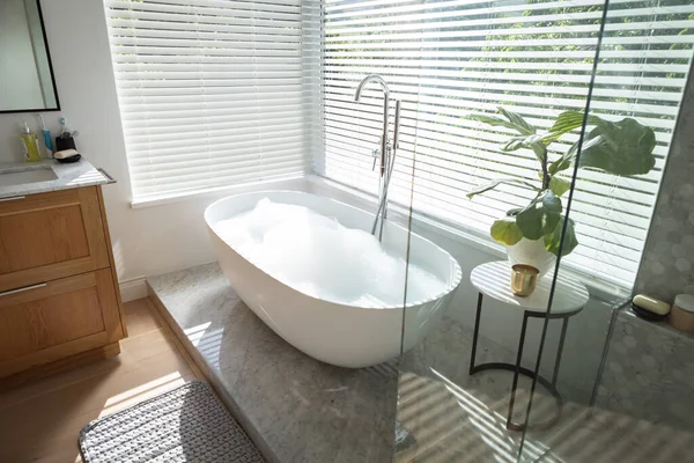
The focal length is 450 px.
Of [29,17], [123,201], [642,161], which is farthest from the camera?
[123,201]

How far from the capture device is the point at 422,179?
90.5 inches

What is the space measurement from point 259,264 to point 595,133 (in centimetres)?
165

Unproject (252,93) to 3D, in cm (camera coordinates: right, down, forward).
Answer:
(-67, -98, 319)

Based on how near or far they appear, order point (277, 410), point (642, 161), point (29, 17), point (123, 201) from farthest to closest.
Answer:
point (123, 201), point (29, 17), point (277, 410), point (642, 161)

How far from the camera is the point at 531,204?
1.57 meters

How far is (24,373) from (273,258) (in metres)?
1.30

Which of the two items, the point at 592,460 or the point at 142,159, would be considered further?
the point at 142,159

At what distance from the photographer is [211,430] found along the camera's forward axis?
1892 mm

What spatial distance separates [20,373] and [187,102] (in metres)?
1.79

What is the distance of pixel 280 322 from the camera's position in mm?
2166

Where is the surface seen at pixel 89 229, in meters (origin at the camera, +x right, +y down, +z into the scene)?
(-1.19, -0.01, 2.10)

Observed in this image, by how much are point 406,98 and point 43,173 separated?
2001 millimetres

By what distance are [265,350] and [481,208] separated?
1273 mm

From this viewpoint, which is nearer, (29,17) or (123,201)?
(29,17)

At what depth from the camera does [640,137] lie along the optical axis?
1463 mm

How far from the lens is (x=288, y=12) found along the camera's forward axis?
3.19 metres

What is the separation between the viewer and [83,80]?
2504 millimetres

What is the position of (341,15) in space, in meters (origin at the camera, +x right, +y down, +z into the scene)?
(-0.03, -1.45, 3.04)

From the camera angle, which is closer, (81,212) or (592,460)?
(592,460)

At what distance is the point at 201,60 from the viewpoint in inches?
115

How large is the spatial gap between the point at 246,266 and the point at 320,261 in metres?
0.40

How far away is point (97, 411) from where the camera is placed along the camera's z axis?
2.03 m
